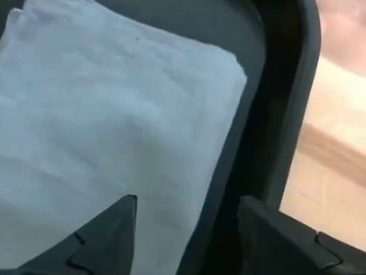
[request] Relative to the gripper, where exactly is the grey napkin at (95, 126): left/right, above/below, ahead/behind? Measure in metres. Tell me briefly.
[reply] Shift 0.044 m to the left, 0.021 m up and 0.044 m forward.
